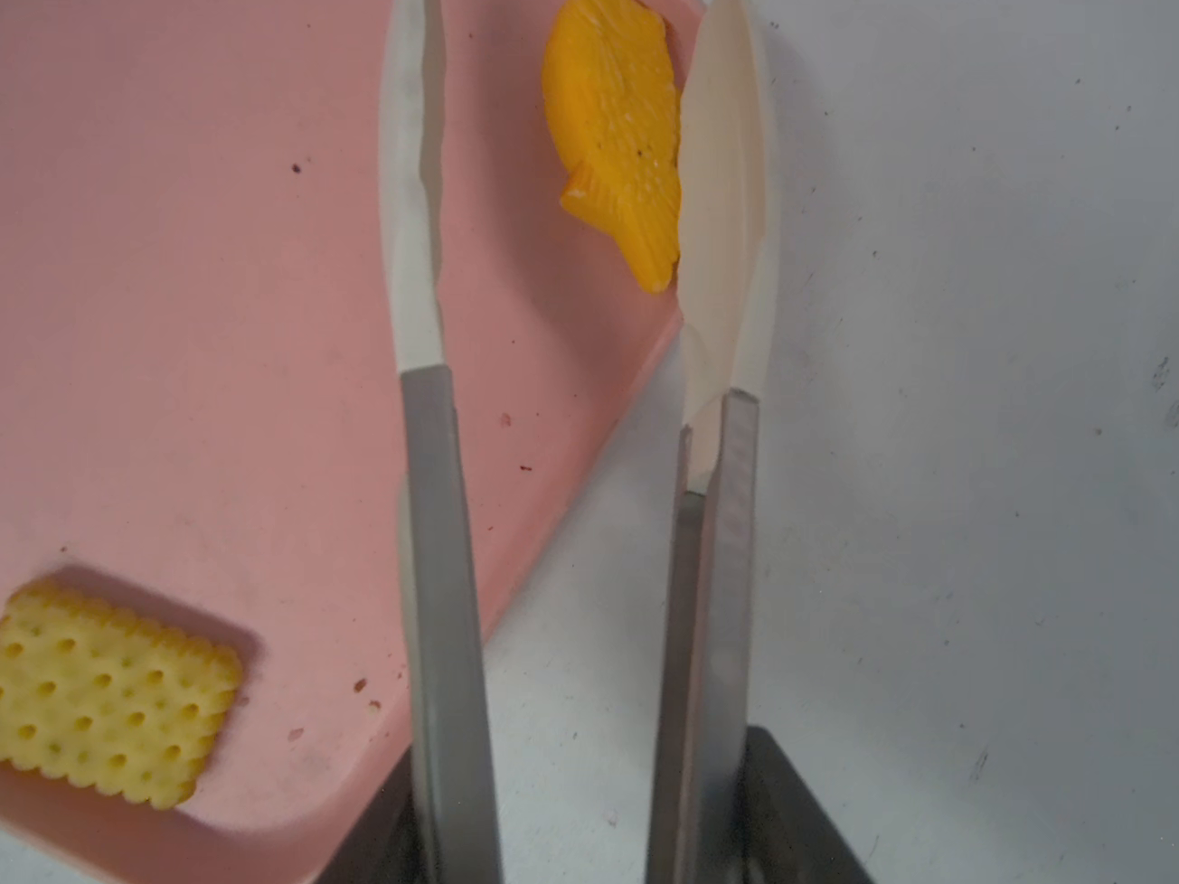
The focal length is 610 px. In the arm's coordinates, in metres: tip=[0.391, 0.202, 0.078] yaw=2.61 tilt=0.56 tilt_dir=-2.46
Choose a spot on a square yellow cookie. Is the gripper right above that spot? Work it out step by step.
Square yellow cookie: pixel (99, 693)
Spot straight below the gripper: (507, 654)
Gap right in the picture ≈ -0.088 m
Gap up in the picture ≈ -0.001 m
Picture right, in the arm's axes = (cos(yaw), sin(yaw)) = (cos(2.61), sin(2.61)) = (-0.862, 0.507)
Picture up, in the arm's axes = (-sin(yaw), cos(yaw)) = (-0.507, -0.862)
Move = gap right × picture right + gap up × picture up = -0.088 × (-0.862, 0.507) + (-0.001) × (-0.507, -0.862) = (0.076, -0.044) m
Target = tip + move = (0.391, 0.202) + (0.076, -0.044) = (0.467, 0.158) m
Length of the move = √(0.076² + (-0.044)²) = 0.088 m
Lined up (within 0.02 m)? 0.088 ≥ 0.02, so no
